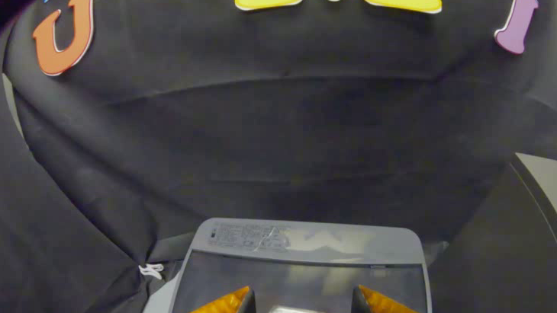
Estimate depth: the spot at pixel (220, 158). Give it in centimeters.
About 62.5 centimeters from the camera.

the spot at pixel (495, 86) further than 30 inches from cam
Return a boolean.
False

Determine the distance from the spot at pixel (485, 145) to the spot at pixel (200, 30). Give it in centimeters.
About 76.6 centimeters apart.

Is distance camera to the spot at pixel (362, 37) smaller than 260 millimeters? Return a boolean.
False

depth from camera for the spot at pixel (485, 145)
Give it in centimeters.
Maybe 50.5 centimeters.

